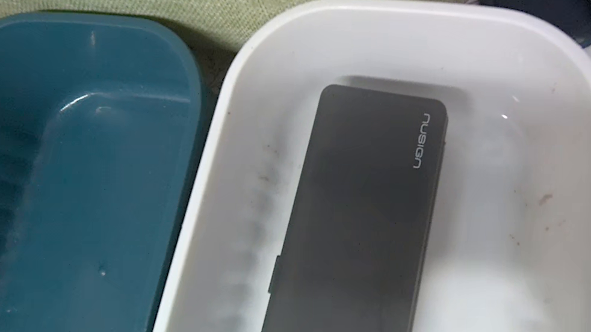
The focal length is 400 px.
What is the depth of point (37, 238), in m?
0.258
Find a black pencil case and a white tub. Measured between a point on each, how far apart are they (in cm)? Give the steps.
Black pencil case: pixel (356, 255), depth ~ 19.5 cm
White tub: pixel (398, 11), depth ~ 17.9 cm
Difference in the image plane ~ 10.5 cm
Depth difference = 19.5 - 17.9 = 1.6 cm
Total distance = sqrt(difference in the image plane**2 + depth difference**2) = sqrt(10.5**2 + 1.6**2) = 10.6 cm
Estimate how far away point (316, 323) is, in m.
0.191
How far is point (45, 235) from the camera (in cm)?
25.7
